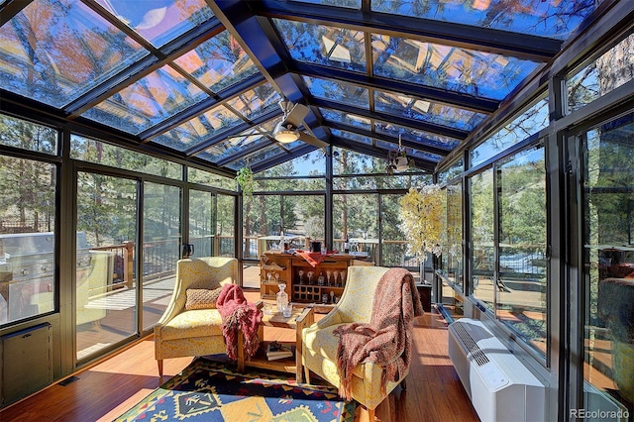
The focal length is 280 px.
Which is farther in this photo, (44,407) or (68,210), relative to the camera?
(68,210)

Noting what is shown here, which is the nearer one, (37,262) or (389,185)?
(37,262)

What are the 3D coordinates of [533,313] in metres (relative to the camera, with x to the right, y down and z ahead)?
(1.65, 0.78, 2.10)

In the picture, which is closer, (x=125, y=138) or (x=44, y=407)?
(x=44, y=407)

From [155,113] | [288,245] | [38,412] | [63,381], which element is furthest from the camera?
[288,245]

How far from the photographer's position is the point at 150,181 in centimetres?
385

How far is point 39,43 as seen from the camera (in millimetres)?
2061

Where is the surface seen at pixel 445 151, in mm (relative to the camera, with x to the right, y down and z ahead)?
(2050, -958, 4402)

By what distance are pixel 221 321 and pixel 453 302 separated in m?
3.77

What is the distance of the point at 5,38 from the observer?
1928 millimetres

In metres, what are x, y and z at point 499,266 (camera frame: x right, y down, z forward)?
(1.75, 0.54, 2.64)

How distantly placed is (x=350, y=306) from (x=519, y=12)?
2701mm

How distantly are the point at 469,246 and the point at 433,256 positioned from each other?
1739mm

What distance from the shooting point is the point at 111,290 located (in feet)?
11.1

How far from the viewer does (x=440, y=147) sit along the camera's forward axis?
4395mm

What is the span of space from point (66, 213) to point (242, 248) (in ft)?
12.0

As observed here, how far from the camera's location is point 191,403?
2307 mm

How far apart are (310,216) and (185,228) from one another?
2.42 m

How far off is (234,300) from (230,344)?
0.43 metres

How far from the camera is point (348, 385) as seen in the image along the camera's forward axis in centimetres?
211

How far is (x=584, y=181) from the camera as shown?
1614 mm

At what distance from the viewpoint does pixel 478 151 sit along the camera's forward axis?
10.7 ft

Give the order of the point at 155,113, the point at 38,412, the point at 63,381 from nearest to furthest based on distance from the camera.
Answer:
the point at 38,412
the point at 63,381
the point at 155,113
